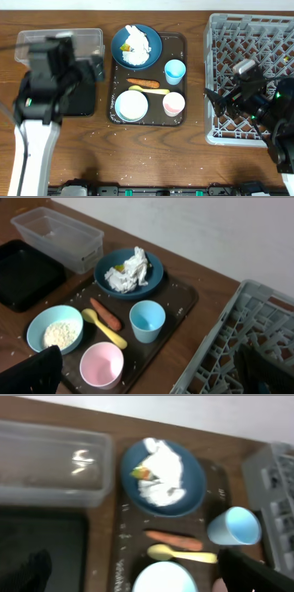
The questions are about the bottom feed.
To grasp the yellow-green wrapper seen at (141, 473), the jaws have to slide right.
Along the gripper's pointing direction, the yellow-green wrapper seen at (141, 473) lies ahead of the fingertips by 12.8 inches.
